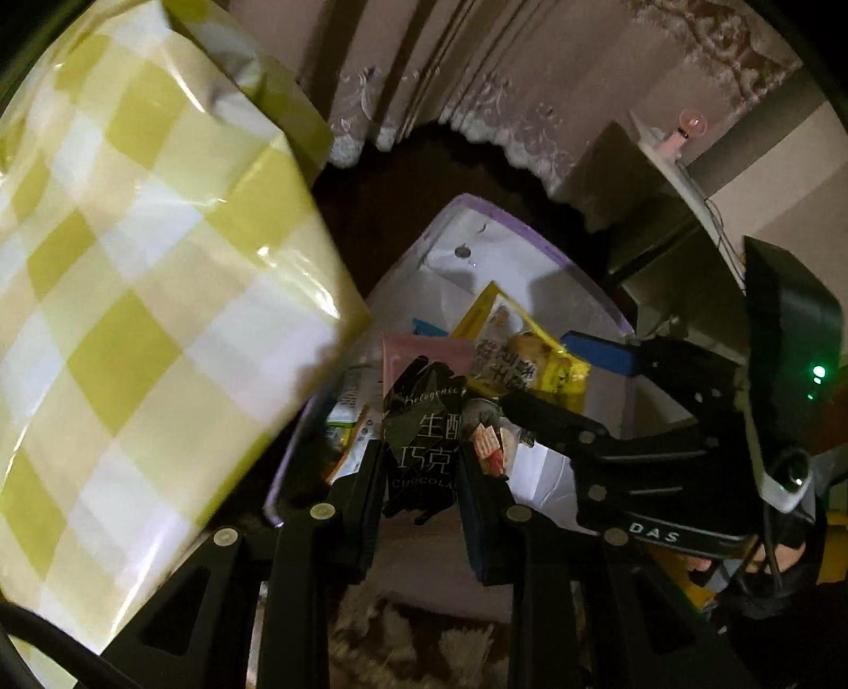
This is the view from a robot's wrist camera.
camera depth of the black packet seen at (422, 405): 11.9 centimeters.
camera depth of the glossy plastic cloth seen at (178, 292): 12.9 centimeters.
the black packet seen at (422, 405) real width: 2.8 centimeters.
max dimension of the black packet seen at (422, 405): 5.7 centimeters.
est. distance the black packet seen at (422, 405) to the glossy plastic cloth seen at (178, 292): 13.3 centimeters.
